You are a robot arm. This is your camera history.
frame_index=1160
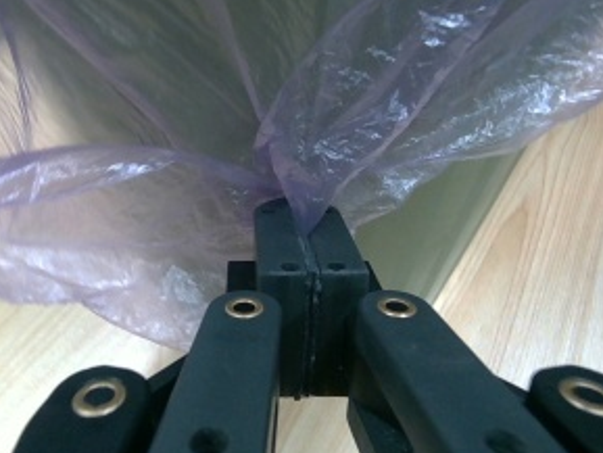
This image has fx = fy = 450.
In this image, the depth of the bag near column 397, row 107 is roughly 11.1 centimetres.
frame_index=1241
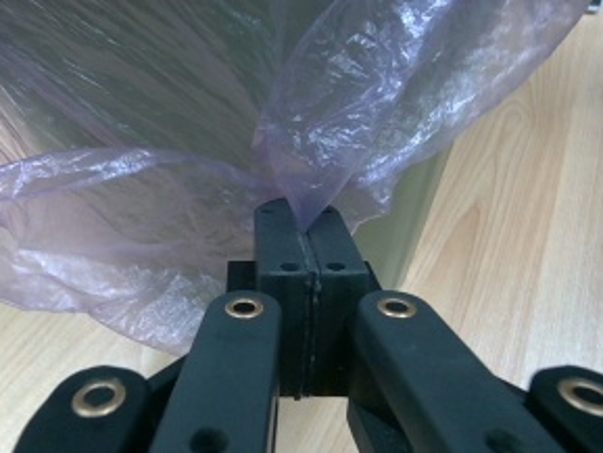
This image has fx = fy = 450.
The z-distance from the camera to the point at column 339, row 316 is 8.6 centimetres.
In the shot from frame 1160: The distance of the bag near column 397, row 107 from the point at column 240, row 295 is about 6.1 centimetres.
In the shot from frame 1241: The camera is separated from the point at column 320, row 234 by 10.1 centimetres.
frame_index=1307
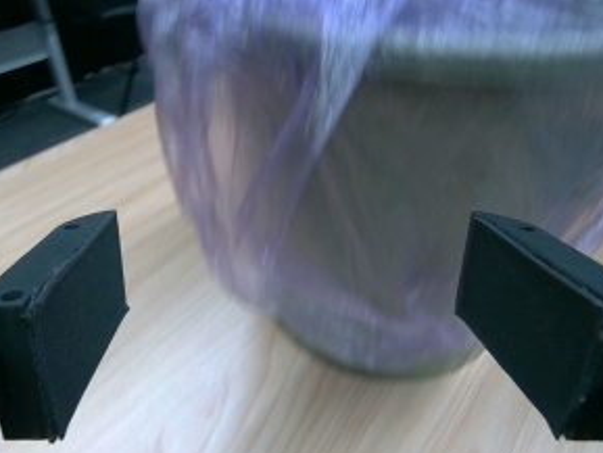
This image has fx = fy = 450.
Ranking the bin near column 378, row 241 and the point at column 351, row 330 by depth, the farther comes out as the point at column 351, row 330.
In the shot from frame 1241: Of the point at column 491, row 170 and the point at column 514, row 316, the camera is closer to the point at column 514, row 316.
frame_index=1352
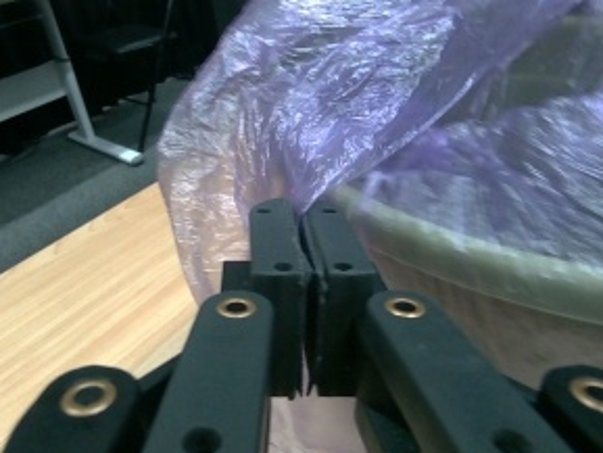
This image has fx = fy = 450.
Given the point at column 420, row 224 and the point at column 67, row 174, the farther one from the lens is the point at column 67, row 174.
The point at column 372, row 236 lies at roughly 10.5 centimetres from the camera.
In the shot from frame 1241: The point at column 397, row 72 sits 10.7 centimetres from the camera.
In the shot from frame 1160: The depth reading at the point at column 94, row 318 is 21.5 centimetres.
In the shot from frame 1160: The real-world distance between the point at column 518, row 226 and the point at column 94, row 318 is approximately 22.4 centimetres.
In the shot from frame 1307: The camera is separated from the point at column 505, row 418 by 25.6 centimetres.
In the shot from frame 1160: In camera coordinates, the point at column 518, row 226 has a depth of 25.1 centimetres.
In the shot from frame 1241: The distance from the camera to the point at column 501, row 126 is 33.0 centimetres.
